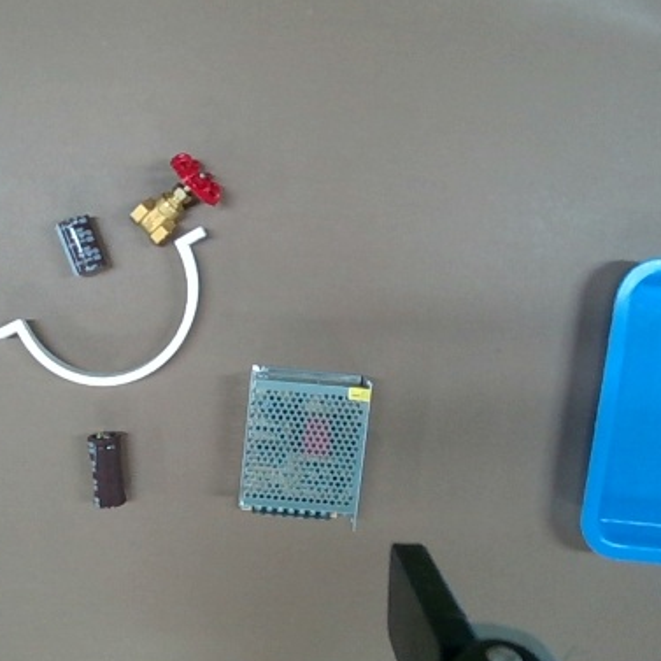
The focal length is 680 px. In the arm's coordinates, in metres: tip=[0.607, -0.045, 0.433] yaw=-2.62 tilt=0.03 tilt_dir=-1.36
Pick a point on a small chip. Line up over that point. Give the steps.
Small chip: pixel (79, 237)
Going straight down, the gripper lands at: (216, 365)
Offset right in the image: about -0.111 m
Offset up in the image: about 0.114 m
Image right, in the arm's axes = (cos(yaw), sin(yaw)) = (cos(-2.62), sin(-2.62)) = (-0.867, -0.498)
Image up, in the arm's axes = (-sin(yaw), cos(yaw)) = (0.498, -0.867)
Move = offset right * image right + offset up * image up = -0.111 * (-0.867, -0.498) + 0.114 * (0.498, -0.867) = (0.153, -0.044) m
New position = tip + move = (0.607, -0.045) + (0.153, -0.044) = (0.760, -0.089) m
Length of the move = sqrt(0.153^2 + (-0.044)^2) = 0.159 m
Lined up before moving (within 0.02 m)? 0.159 >= 0.02, so no
